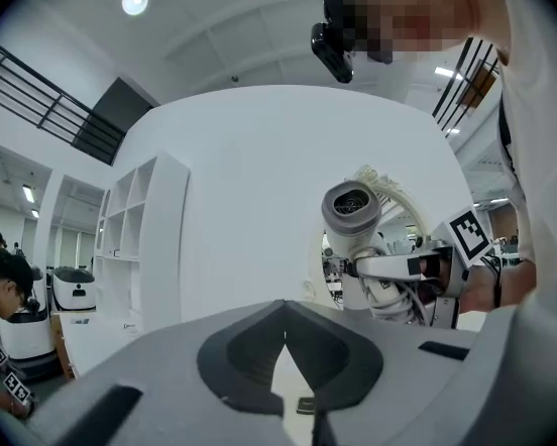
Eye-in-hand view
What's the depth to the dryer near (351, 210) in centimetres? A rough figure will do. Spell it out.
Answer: sixteen centimetres
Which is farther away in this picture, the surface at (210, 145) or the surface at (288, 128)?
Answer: the surface at (210, 145)
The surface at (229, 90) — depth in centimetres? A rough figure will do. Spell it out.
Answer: one hundred sixteen centimetres
